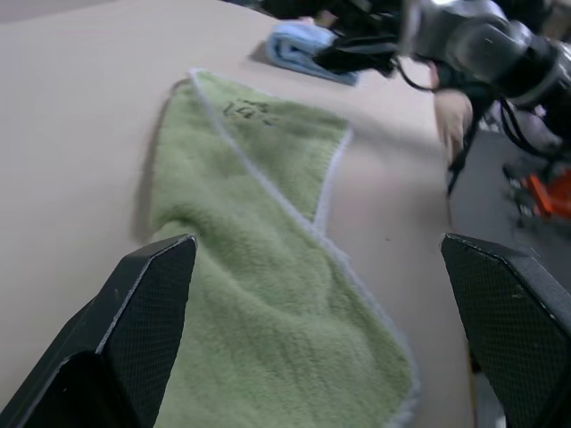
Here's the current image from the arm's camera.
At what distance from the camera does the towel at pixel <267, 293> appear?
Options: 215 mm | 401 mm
215 mm
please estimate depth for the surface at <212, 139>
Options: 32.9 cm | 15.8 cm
32.9 cm
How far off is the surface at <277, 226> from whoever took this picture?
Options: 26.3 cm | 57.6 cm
26.3 cm
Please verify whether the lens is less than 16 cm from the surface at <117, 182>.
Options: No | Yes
No
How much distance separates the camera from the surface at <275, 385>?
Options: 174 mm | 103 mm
174 mm
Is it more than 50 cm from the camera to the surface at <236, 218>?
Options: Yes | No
No
